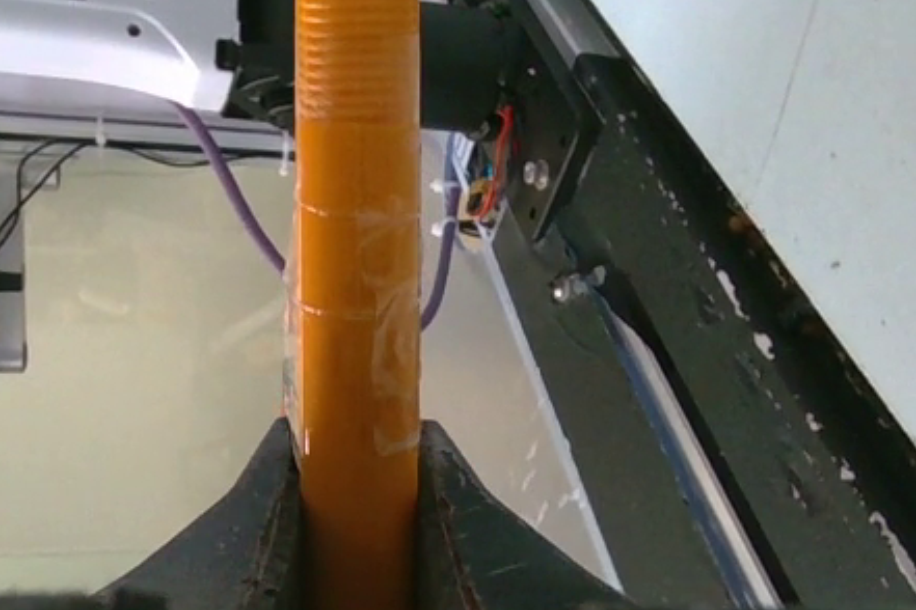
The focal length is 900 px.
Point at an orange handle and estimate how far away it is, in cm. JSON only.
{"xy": [356, 254], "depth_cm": 9.5}
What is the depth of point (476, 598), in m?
0.076
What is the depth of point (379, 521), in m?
0.101
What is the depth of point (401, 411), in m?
0.101
